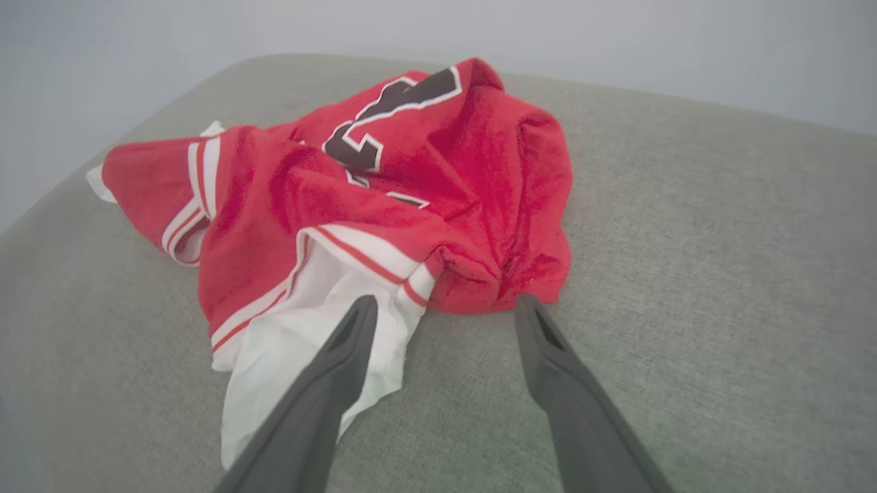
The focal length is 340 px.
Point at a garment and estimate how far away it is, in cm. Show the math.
Location: (403, 163)
Endpoints: (198, 295), (564, 139)
Apparent size = √((564 − 198)² + (295 − 139)²) = 398 px
Physical size ≈ 21.1 cm
Depth = focal length × physical size ÷ apparent size = 340 × 21.1 ÷ 398 = 18.0 cm
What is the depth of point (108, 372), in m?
0.21
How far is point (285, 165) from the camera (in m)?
0.18
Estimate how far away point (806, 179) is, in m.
0.21
